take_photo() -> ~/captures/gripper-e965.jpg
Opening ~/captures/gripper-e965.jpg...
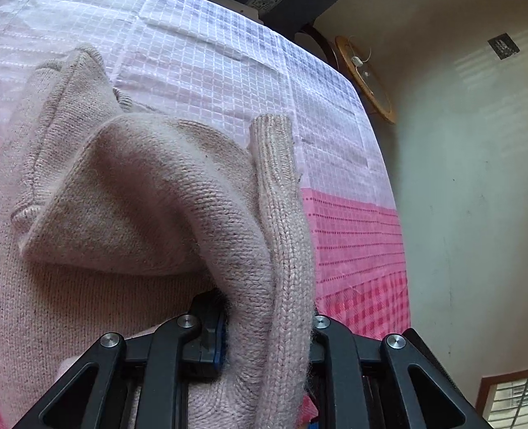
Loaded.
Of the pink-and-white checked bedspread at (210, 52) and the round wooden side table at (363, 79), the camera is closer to the pink-and-white checked bedspread.
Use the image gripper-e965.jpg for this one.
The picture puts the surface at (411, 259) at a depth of 49 inches.
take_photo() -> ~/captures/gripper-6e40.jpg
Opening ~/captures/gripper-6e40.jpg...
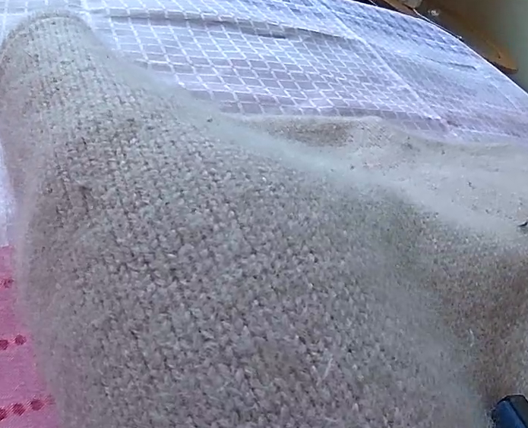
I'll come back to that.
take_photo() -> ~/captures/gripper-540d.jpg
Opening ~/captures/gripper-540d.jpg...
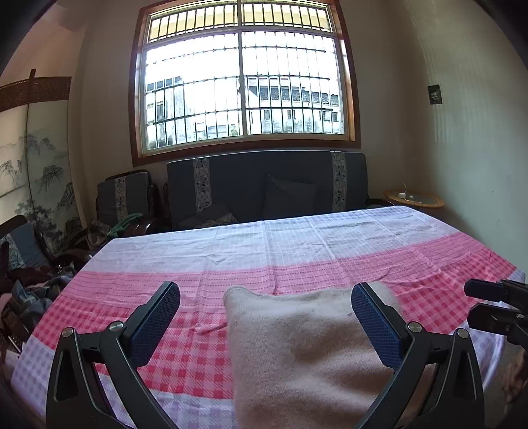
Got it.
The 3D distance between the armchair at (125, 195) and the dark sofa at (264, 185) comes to 43 inches.
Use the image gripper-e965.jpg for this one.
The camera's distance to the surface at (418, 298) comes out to 47 inches.
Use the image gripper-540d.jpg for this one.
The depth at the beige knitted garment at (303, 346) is 7 inches.
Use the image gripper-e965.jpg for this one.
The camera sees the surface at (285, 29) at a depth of 38 inches.
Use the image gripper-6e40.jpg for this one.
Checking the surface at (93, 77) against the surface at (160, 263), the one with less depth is the surface at (160, 263).
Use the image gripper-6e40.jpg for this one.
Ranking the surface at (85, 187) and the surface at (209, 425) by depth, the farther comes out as the surface at (85, 187).
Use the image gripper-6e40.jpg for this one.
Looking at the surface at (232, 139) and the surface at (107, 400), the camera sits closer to the surface at (107, 400).
